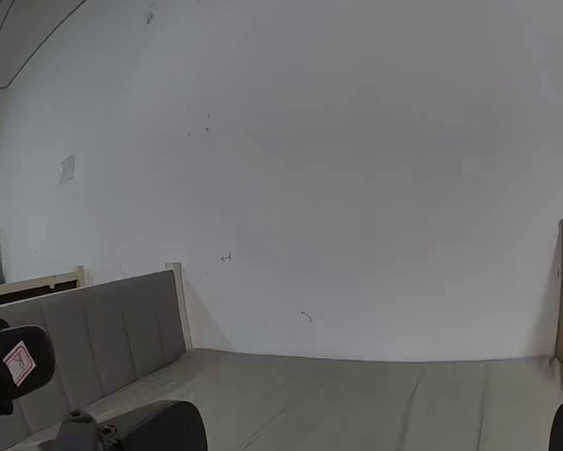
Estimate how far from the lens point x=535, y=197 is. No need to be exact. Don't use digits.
seven hundred fifty-six millimetres
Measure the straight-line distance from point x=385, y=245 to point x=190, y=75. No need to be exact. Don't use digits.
one thousand two hundred three millimetres
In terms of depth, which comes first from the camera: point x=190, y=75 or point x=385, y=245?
point x=385, y=245
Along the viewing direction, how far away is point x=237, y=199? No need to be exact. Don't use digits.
one thousand two hundred thirty-four millimetres
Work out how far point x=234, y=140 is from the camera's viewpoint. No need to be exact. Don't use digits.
one thousand two hundred forty-nine millimetres
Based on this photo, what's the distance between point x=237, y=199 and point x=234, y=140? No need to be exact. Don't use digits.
two hundred forty-three millimetres
